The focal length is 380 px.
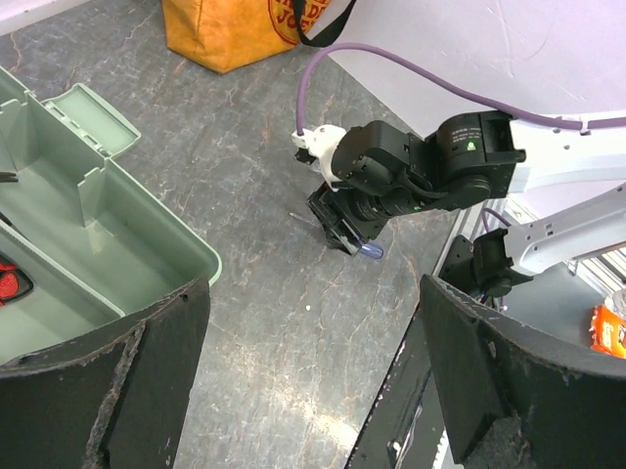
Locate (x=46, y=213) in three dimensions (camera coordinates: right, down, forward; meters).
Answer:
(-0.318, -0.026, 0.442)

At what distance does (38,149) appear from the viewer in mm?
443

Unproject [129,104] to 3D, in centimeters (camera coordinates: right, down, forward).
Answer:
(-27.3, -19.0, 54.7)

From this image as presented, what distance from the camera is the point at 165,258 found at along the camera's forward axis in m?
0.46

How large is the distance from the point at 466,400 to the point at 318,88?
2.319ft

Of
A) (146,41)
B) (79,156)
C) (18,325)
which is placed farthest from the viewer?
(146,41)

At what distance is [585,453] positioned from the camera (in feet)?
0.20

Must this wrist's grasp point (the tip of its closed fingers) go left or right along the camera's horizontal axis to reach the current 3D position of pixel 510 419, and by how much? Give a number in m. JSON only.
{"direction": "right", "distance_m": 0.042}

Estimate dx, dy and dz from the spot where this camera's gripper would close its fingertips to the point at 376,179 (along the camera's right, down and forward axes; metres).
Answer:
(0.059, -0.075, 0.232)

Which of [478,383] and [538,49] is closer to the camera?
[478,383]

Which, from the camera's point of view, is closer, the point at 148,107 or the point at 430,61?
the point at 148,107

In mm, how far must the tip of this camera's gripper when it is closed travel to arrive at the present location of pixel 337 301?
425

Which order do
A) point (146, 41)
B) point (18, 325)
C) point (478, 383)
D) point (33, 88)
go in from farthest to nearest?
point (146, 41)
point (33, 88)
point (18, 325)
point (478, 383)

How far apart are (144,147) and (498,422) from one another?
1.821 feet

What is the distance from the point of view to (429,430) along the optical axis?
543mm

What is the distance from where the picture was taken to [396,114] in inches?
31.61

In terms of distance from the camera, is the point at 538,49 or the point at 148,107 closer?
the point at 148,107

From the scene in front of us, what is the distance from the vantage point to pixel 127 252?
1.525ft

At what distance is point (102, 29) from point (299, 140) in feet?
1.26

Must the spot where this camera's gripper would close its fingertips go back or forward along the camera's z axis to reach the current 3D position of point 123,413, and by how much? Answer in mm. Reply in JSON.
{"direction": "back", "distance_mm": 66}

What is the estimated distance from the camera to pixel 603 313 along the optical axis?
788 millimetres

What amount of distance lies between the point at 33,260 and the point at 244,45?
48.8 cm

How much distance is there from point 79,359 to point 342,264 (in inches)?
20.84

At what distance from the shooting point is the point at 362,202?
459mm

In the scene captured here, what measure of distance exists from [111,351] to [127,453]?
0.03 meters

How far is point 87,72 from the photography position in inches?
21.22

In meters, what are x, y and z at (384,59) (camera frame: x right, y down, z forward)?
(0.132, -0.354, 0.763)
